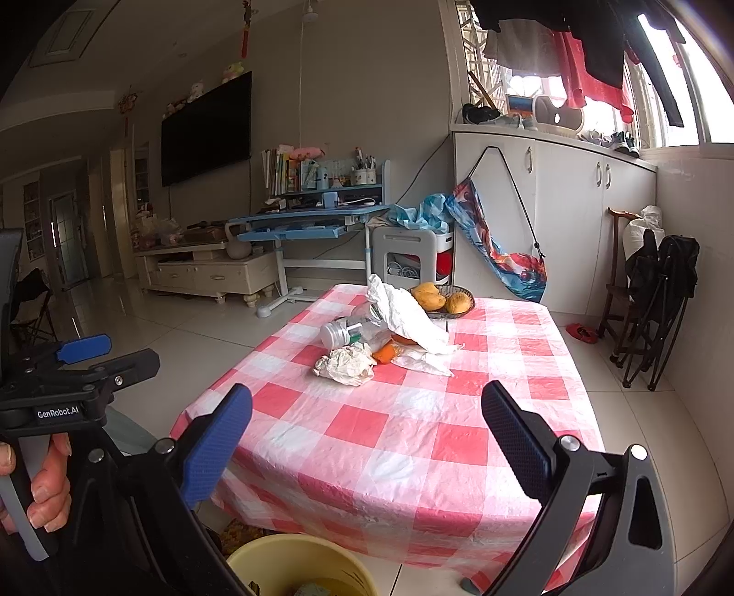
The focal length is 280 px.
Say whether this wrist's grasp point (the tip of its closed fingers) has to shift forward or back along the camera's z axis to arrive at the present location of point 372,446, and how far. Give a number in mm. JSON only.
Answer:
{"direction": "forward", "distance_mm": 130}

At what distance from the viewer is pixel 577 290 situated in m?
1.174

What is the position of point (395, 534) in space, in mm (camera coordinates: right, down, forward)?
(29, 231, 218)

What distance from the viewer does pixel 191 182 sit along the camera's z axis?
1960 mm

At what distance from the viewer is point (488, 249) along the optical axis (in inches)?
47.47

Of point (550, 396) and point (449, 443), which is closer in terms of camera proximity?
point (449, 443)

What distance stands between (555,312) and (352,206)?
119.8 centimetres

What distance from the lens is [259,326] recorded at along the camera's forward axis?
148.7 centimetres

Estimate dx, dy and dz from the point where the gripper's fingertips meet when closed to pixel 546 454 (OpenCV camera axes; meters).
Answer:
(0.051, 0.006, -0.068)

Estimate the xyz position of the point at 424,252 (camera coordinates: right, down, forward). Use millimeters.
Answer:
(272, -262, 1296)

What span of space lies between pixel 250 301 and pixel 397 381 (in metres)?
1.561

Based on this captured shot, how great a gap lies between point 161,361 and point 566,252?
211.6 centimetres

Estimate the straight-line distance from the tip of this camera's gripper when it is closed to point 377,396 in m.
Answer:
0.217

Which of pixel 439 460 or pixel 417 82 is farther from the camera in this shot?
pixel 417 82

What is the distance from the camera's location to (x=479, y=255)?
1280 millimetres

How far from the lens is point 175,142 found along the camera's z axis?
1780 mm

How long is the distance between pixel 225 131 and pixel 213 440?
7.510ft

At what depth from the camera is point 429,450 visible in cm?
24.8

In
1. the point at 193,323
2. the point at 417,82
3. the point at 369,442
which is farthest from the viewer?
the point at 193,323

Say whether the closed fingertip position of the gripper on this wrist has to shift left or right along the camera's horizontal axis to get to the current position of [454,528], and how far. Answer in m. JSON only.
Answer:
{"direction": "right", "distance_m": 0.075}

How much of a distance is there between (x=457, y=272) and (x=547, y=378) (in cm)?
108.6

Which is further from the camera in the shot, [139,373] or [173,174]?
[173,174]

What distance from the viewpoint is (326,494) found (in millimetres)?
219

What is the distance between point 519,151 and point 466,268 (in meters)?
0.655

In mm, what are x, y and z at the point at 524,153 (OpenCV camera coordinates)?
(737, -723, 1021)

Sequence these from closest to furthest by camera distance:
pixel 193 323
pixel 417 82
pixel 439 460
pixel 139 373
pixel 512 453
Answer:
pixel 512 453
pixel 139 373
pixel 439 460
pixel 417 82
pixel 193 323

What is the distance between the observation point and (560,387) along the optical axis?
0.303m
